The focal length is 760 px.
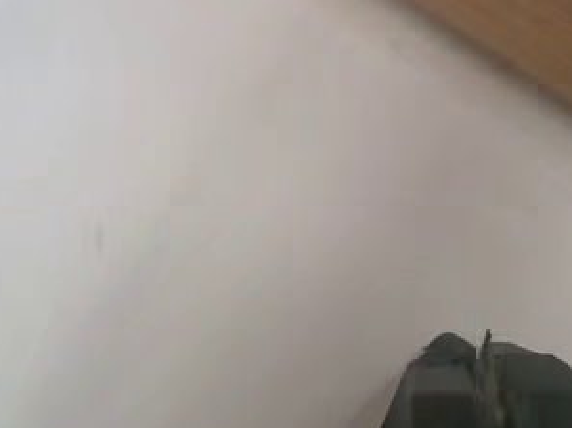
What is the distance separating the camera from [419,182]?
112 mm

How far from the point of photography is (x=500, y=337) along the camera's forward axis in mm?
101

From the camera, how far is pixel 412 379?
77mm

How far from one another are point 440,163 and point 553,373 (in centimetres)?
4.5

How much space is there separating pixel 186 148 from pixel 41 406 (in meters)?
0.04

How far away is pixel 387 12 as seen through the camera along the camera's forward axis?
12.3 cm

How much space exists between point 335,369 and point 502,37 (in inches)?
2.15

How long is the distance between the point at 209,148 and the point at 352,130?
2.1cm

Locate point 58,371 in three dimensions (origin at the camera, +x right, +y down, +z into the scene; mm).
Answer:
(-29, 21, 103)

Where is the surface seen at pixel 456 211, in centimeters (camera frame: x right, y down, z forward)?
(2.5, -0.1, 10.9)

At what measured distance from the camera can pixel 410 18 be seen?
0.12m

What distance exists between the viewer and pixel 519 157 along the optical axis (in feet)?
0.37

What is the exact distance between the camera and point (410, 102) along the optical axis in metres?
0.12

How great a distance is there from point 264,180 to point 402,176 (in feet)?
0.07

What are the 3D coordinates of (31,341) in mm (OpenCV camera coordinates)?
(-33, 17, 105)

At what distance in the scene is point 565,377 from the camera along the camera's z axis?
0.243 ft

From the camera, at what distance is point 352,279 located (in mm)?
106

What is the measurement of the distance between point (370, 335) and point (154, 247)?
0.03m
